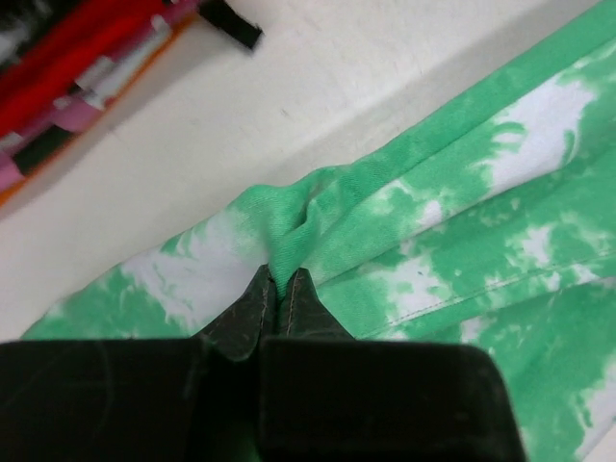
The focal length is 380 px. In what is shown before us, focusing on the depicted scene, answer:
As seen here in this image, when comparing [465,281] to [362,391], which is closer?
[362,391]

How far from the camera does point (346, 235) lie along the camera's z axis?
151mm

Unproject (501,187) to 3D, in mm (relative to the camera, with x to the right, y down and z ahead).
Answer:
(80, -19, 150)

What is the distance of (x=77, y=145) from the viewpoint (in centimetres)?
26.8

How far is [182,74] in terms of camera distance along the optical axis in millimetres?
263

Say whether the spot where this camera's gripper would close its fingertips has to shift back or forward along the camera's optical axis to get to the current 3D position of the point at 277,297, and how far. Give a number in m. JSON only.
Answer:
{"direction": "back", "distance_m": 0.039}

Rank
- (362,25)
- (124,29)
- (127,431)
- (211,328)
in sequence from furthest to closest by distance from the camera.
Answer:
(362,25)
(124,29)
(211,328)
(127,431)

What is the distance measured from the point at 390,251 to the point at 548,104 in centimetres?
8.7

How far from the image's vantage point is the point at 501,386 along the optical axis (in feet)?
0.108

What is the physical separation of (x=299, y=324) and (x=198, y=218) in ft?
0.644

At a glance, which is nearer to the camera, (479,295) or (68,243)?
(479,295)

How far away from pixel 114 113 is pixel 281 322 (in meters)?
0.241

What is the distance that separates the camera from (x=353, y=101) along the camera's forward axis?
25.9 centimetres

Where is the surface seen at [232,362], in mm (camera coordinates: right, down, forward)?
(-8, 15, 43)

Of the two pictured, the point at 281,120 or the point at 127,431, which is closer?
the point at 127,431

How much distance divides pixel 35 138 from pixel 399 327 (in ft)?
0.785

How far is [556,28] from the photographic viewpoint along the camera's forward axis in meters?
0.252

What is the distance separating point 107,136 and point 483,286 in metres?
0.258

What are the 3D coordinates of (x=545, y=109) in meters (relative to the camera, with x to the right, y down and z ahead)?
(0.099, -0.051, 0.151)

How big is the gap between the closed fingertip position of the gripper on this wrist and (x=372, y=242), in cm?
3.7

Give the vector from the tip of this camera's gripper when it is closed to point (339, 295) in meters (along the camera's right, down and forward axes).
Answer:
(0.022, 0.009, 0.011)

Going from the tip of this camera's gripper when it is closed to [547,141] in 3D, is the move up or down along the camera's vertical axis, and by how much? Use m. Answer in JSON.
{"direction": "up", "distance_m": 0.054}

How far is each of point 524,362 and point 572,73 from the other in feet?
0.467

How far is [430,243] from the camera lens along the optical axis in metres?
0.165

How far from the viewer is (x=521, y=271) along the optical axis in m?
0.160

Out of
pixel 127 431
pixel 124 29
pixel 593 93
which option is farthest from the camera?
pixel 124 29

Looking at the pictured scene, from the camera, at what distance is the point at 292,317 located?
0.093 metres
